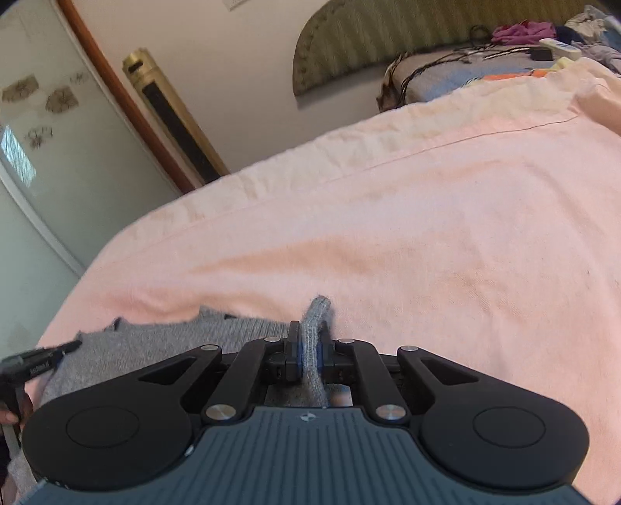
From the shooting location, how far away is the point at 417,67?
0.65 m

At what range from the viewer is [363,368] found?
0.08 meters

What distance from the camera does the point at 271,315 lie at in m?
0.18

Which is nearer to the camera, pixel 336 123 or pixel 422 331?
pixel 422 331

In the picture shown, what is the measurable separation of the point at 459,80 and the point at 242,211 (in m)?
0.52

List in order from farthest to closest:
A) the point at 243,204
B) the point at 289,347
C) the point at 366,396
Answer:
the point at 243,204
the point at 289,347
the point at 366,396

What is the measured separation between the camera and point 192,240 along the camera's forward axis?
0.34 meters

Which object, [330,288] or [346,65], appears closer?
[330,288]

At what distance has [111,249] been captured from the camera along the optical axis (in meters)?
0.59

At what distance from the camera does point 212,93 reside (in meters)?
1.08

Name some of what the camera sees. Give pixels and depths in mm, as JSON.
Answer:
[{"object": "pink bedsheet", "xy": [388, 233], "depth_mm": 189}]

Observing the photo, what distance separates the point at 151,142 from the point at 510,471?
1632mm

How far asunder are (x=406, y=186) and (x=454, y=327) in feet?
0.44

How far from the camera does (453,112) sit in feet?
0.92

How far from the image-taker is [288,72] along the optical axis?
3.253 ft

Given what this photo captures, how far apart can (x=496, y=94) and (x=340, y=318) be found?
0.34m

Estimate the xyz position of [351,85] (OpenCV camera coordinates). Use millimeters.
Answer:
(173, -712, 1003)

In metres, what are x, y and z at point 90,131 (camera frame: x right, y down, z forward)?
(-0.981, -0.593, 0.933)
